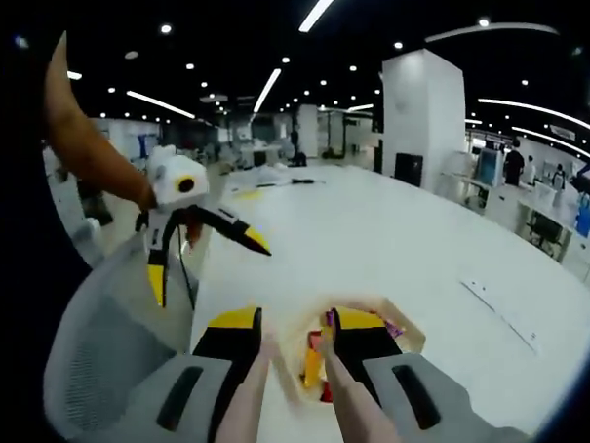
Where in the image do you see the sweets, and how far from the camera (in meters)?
[312,366], 0.213 meters

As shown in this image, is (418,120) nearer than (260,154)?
Yes

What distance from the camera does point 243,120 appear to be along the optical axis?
5692mm

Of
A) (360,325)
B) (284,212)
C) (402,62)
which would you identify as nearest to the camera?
(360,325)

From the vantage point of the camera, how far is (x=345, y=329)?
0.08 meters

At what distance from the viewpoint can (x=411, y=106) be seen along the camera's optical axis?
7.754 feet

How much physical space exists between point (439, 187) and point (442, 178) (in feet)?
0.49

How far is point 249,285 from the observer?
416mm

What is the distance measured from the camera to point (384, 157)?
10.474ft

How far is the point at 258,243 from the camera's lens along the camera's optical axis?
0.29 meters

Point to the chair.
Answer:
(97,354)

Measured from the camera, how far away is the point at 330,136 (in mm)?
5654

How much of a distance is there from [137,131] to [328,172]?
632.8 cm

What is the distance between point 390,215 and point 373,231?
0.19m

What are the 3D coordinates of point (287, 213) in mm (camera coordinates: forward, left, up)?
(802, 30, 32)

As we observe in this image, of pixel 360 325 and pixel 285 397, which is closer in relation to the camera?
pixel 360 325

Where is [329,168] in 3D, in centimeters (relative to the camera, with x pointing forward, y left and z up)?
(181.2, -30.8, 48.1)

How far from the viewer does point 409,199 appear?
0.96 meters

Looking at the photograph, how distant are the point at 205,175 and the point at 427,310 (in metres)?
0.45
